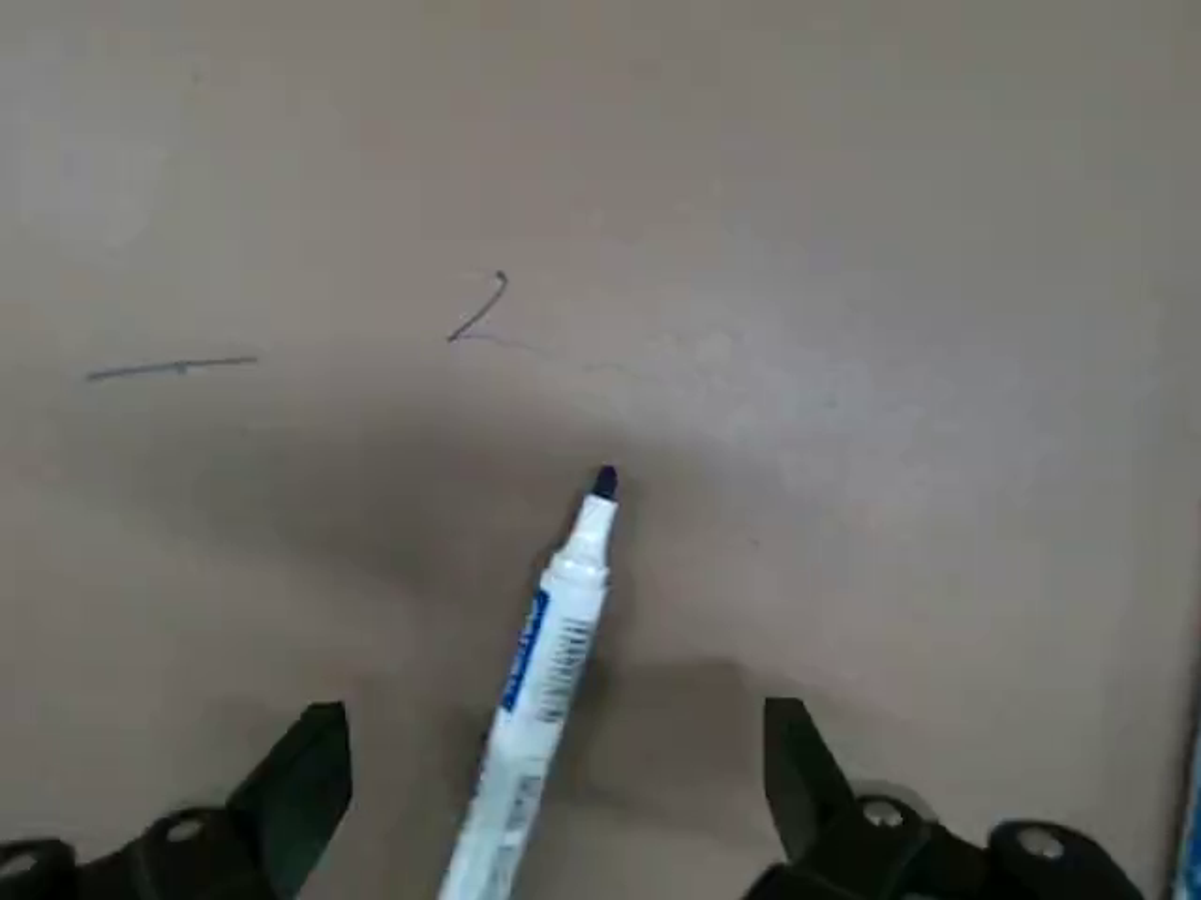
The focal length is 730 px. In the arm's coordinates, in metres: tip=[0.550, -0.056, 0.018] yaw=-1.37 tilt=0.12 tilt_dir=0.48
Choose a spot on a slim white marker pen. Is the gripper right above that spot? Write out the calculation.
Slim white marker pen: at (535, 720)
Spot straight below the gripper: (565, 697)
Error right in the image ≈ -0.006 m
Error up in the image ≈ -0.006 m
Image right, in the arm's axes = (cos(yaw), sin(yaw)) = (cos(-1.37), sin(-1.37)) = (0.199, -0.980)
Image up, in the arm's axes = (-sin(yaw), cos(yaw)) = (0.980, 0.199)
Move = error right * image right + error up * image up = -0.006 * (0.199, -0.980) + (-0.006) * (0.980, 0.199) = (-0.007, 0.005) m
Goal = tip + move = (0.550, -0.056) + (-0.007, 0.005) = (0.543, -0.051) m
Length of the move = sqrt((-0.007)^2 + 0.005^2) = 0.009 m
Lined up (within 0.02 m)? 0.009 < 0.02, so yes
